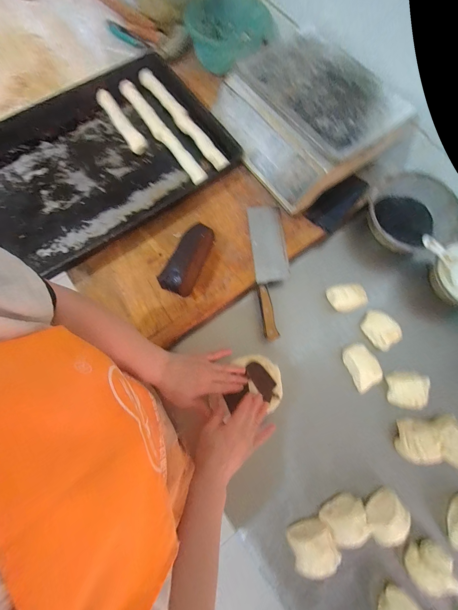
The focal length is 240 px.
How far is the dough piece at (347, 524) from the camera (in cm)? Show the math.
Edge pixels: (332, 497), (363, 544)
Real size ≈ 10.1 cm
Size in pixels = √((363 − 332)² + (544 − 497)²) = 56 px
Depth = focal length × real size ÷ size in pixels = 240 × 10.1 ÷ 56 = 43.3 cm
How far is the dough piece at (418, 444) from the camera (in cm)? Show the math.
Edge pixels: (393, 442), (441, 442)
Real size ≈ 9.2 cm
Size in pixels = 441 − 393 = 48 px
Depth = focal length × real size ÷ size in pixels = 240 × 9.2 ÷ 48 = 46.0 cm
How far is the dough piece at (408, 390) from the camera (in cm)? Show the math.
Edge pixels: (386, 390), (430, 390)
Real size ≈ 8.6 cm
Size in pixels = 430 − 386 = 44 px
Depth = focal length × real size ÷ size in pixels = 240 × 8.6 ÷ 44 = 46.9 cm
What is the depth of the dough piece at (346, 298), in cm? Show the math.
Edge pixels: (326, 298), (367, 298)
Real size ≈ 9.0 cm
Size in pixels = 367 − 326 = 41 px
Depth = focal length × real size ÷ size in pixels = 240 × 9.0 ÷ 41 = 52.7 cm
